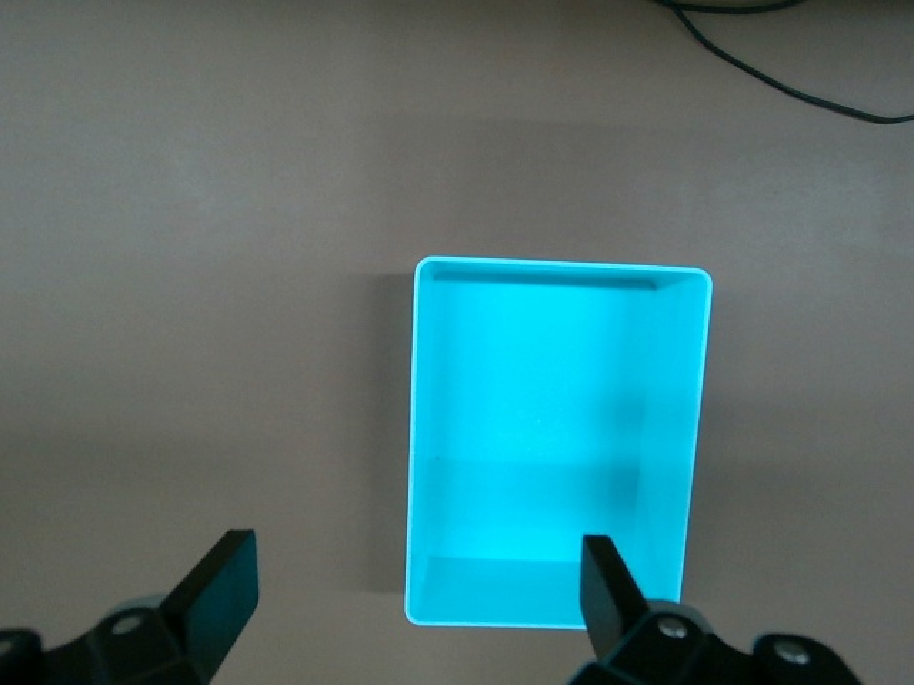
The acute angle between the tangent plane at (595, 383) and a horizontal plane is 1 deg.
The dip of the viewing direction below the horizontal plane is 84 deg.
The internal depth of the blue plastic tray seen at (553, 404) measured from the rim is 11cm.
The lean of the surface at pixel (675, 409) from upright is 0 deg.
